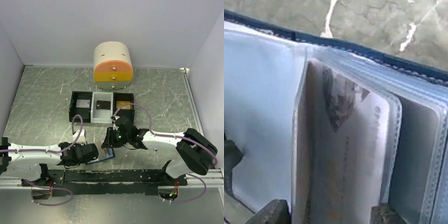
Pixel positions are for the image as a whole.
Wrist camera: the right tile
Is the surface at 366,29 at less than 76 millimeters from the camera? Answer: nope
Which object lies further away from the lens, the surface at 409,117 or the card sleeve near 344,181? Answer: card sleeve near 344,181
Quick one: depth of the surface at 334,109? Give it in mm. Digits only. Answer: 166
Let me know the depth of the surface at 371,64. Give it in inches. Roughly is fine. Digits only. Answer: 6
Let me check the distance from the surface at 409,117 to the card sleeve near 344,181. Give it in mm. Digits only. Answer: 40
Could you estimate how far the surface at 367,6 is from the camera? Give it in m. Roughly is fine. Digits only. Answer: 0.17
